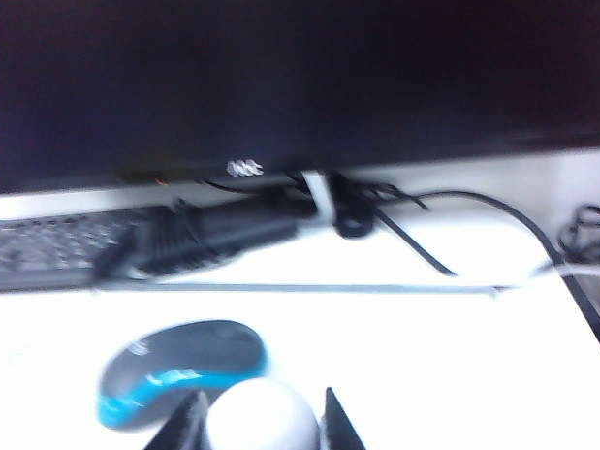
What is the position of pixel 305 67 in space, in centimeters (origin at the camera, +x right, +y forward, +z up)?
(0.4, 29.4, 10.5)

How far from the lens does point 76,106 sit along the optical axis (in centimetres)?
34.5

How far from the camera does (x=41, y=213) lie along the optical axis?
1.713 ft

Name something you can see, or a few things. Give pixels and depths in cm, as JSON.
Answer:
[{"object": "keyboard", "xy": [49, 248], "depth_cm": 41.9}, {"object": "blue-black mouse", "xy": [180, 369], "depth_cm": 23.4}]

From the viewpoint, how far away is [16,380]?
0.971 feet

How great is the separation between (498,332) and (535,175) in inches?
7.78

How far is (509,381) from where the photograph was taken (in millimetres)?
232

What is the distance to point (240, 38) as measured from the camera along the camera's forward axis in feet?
0.963

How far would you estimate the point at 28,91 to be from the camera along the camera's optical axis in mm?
348

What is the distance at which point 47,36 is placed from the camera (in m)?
0.322

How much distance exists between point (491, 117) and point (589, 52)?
0.205 ft

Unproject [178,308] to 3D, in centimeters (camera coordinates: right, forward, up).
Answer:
(-9.3, 34.3, -6.5)

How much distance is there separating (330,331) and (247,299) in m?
0.076

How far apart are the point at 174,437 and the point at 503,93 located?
0.900 feet

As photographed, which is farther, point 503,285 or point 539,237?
point 539,237

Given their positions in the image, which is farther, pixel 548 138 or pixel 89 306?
pixel 89 306

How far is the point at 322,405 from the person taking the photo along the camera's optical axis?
237mm

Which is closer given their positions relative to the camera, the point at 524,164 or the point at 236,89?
the point at 236,89
